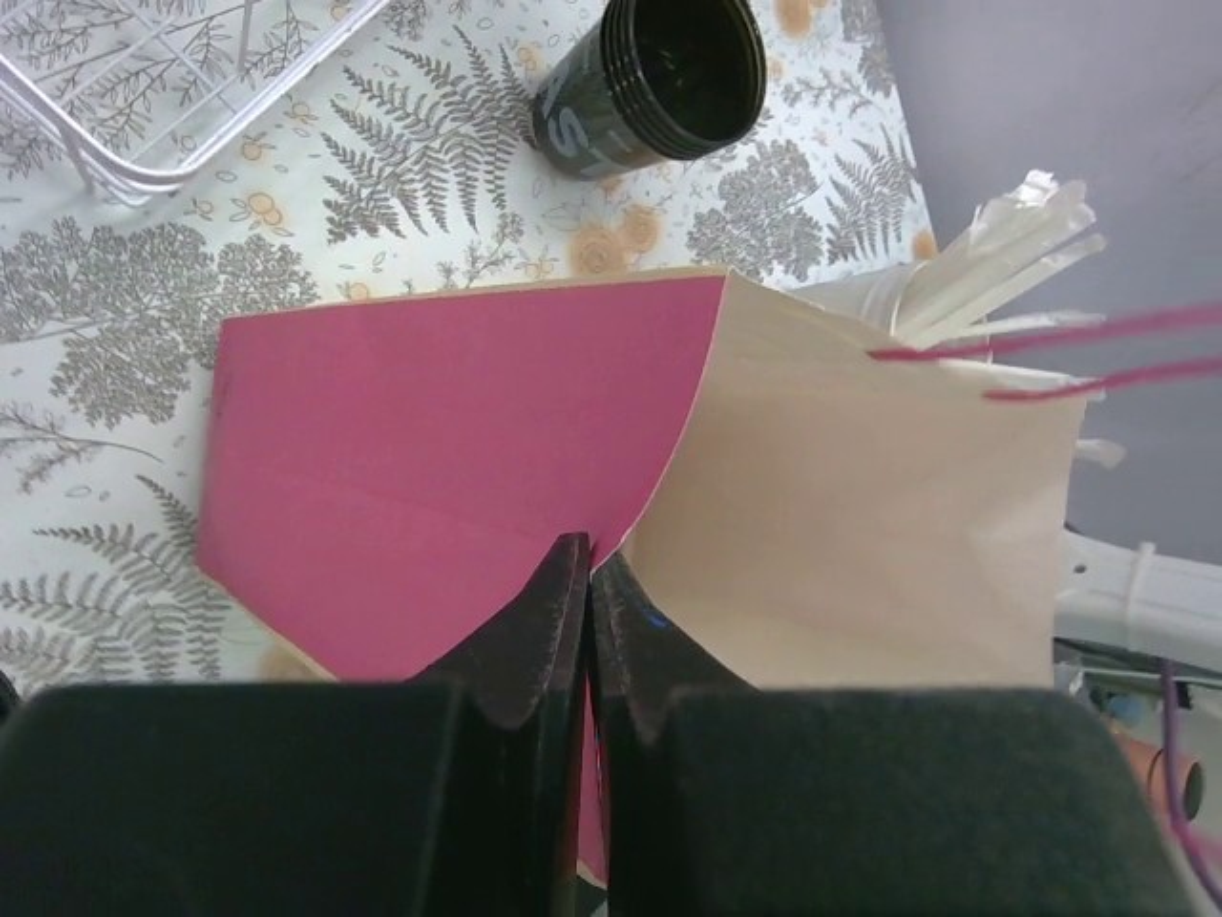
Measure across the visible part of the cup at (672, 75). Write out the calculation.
Physical span ≈ 12.7 cm
Edges: (534, 104), (764, 57)
Span in pixels = √((764 - 534)² + (104 - 57)²) = 235 px
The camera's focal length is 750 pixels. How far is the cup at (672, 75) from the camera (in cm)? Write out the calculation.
Distance from the camera = focal length × physical span / span in pixels = 750 × 12.7 / 235 = 40.5 cm
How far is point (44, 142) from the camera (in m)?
0.306
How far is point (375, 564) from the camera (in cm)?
19.7
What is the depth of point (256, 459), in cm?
27.7
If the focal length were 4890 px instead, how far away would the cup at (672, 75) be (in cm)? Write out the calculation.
Distance from the camera = focal length × physical span / span in pixels = 4890 × 12.7 / 235 = 264.3 cm
